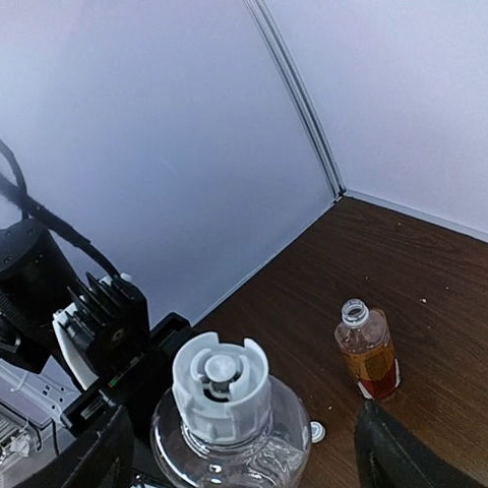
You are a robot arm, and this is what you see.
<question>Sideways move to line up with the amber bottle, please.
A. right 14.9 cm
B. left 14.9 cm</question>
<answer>A.</answer>
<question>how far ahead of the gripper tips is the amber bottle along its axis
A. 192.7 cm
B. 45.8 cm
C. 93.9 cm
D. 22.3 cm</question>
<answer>D.</answer>
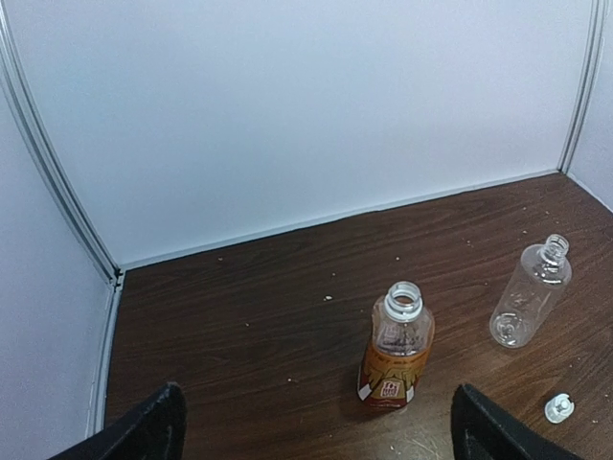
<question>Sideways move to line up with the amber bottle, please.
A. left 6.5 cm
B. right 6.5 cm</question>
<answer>B.</answer>
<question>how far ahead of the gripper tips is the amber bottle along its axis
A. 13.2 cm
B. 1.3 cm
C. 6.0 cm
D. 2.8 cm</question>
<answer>A.</answer>
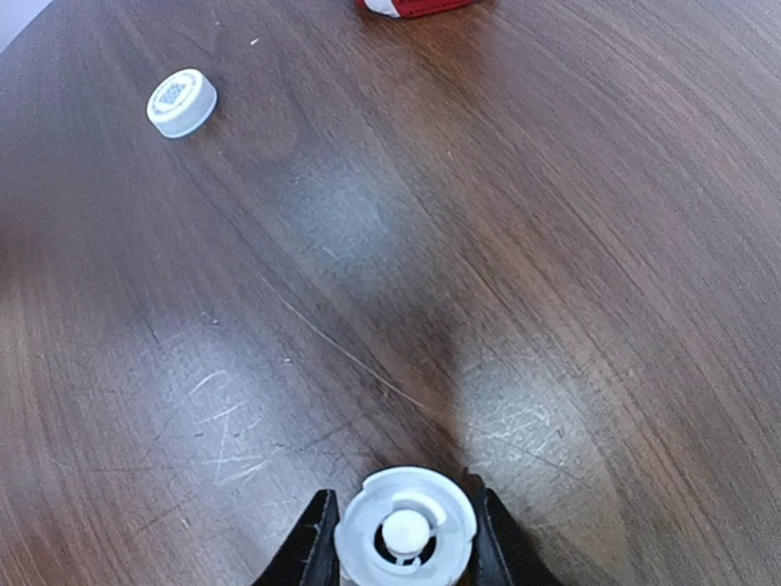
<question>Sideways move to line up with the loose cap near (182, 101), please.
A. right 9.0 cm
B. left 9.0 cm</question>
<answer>B.</answer>
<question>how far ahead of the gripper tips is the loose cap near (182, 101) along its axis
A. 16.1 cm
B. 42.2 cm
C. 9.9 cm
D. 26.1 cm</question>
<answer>C.</answer>
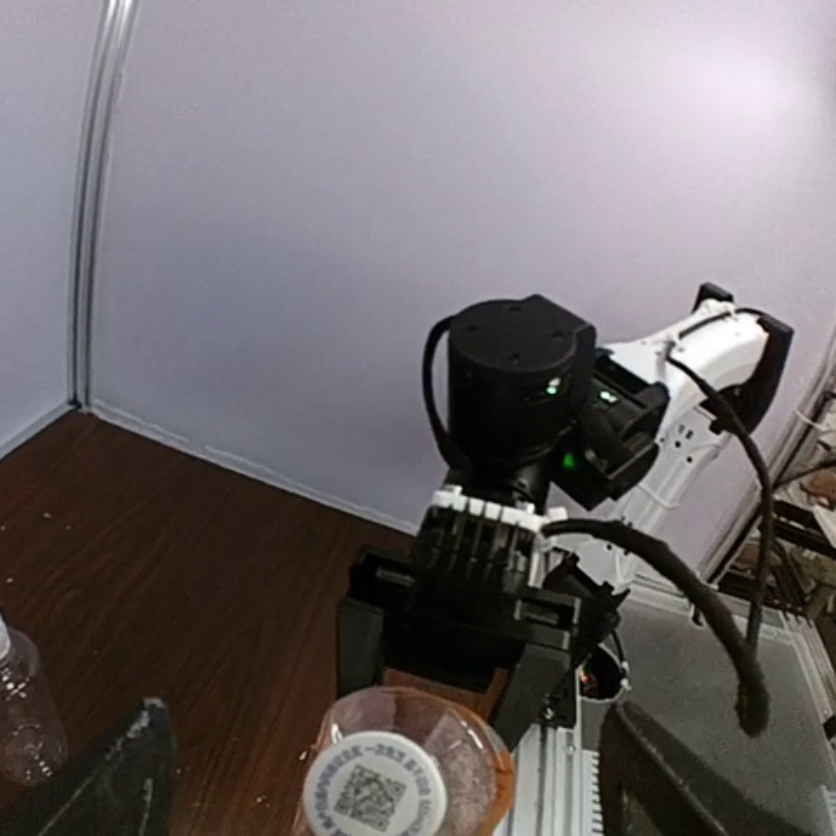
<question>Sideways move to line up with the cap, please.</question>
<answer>Left 0.3 cm</answer>
